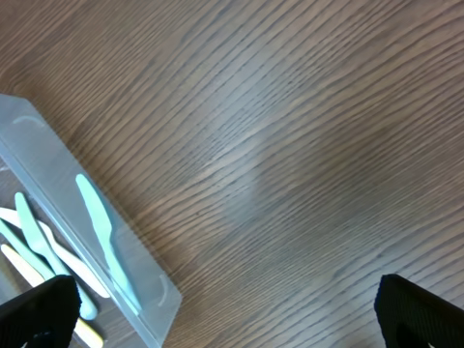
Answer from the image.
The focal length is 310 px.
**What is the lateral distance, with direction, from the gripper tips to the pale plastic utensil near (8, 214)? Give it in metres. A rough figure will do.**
0.26 metres to the left.

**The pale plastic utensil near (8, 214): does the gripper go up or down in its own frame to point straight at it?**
Down.

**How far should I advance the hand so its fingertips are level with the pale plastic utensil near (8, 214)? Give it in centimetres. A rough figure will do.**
Approx. 25 centimetres.

